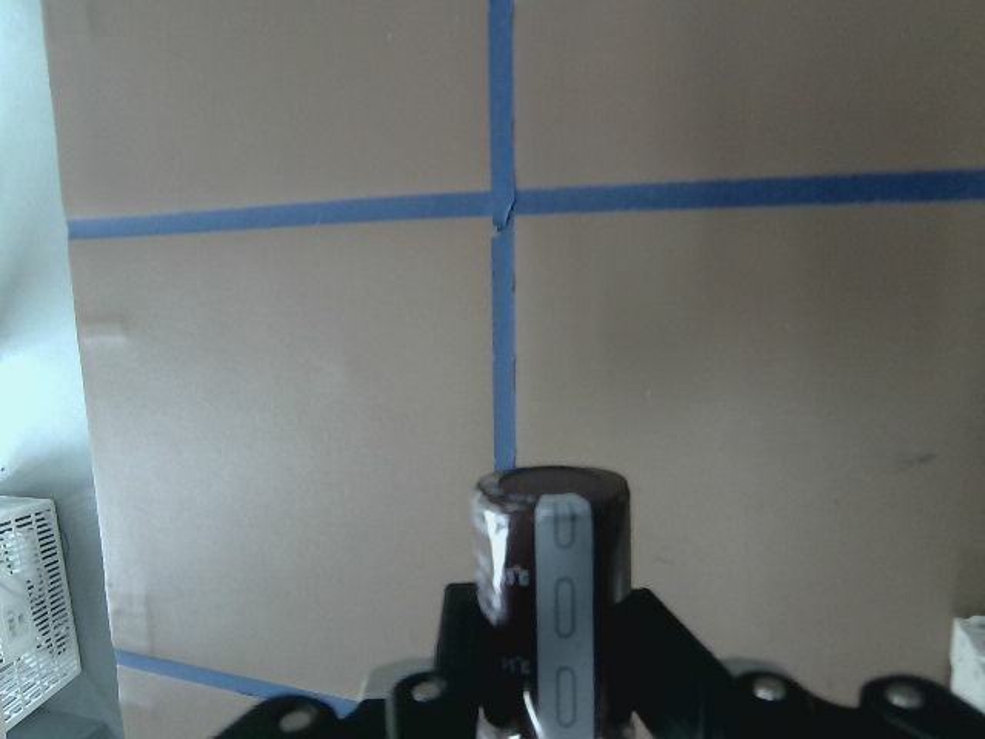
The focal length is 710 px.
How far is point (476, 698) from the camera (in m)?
0.120
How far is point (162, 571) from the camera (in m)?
0.378
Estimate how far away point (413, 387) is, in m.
0.308
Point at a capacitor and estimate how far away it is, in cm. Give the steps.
Position in the image: (551, 524)
Endpoints: (479, 604), (619, 601)
Apparent size = √((619 - 479)² + (604 - 601)²) = 140 px
Actual size ≈ 2.5 cm
Depth = focal length × actual size / apparent size = 710 × 2.5 / 140 = 12.7 cm
